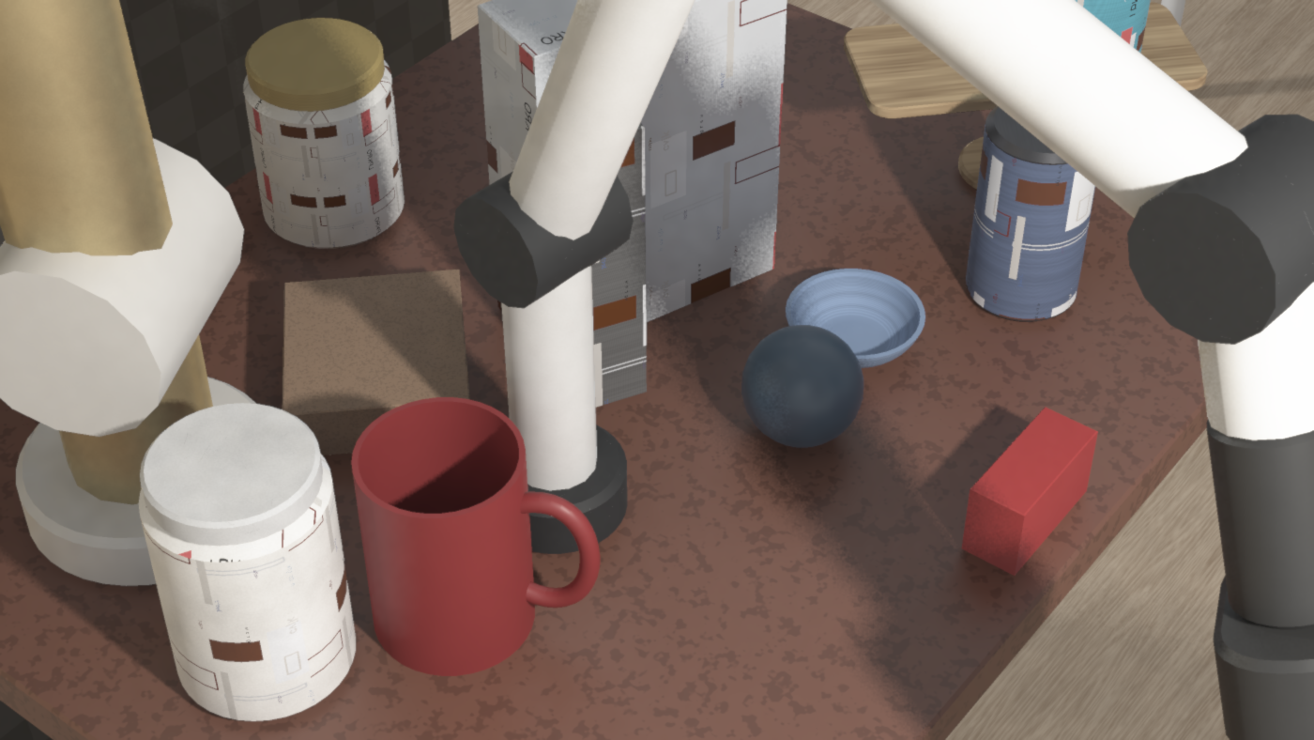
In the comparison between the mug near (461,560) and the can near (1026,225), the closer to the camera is the mug.
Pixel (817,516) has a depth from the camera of 1.102m.
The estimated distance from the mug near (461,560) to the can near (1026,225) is 0.399m.
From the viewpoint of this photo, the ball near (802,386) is 1.096m away.
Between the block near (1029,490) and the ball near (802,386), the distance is 0.131m.
